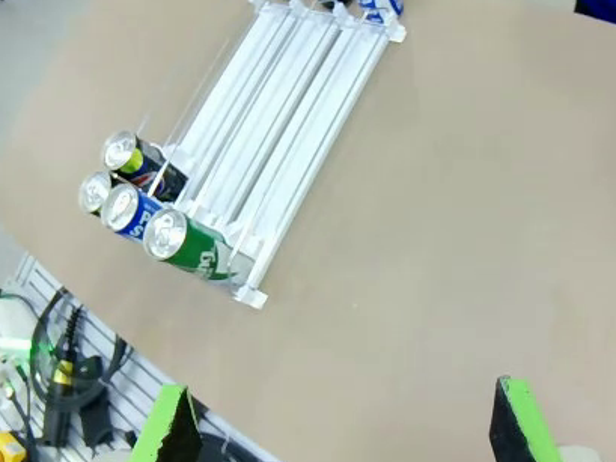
camera range to the rack at (253,140) = 67.5 centimetres
true width of the green Chilsung can at (176,241) = 4.6 centimetres
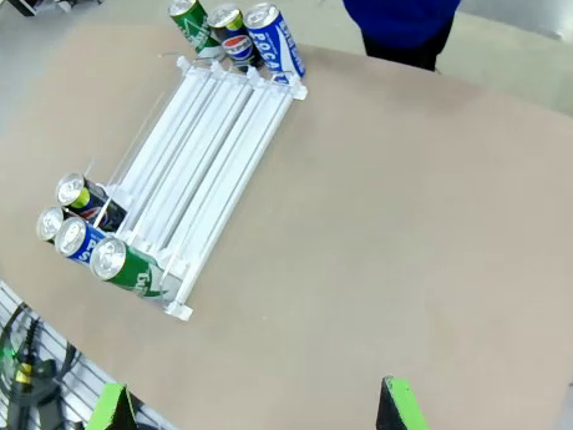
camera range to the blue Pocari Sweat can at (267,25) = 56.1 centimetres
true width of the blue Pocari Sweat can at (267,25) = 5.0 centimetres
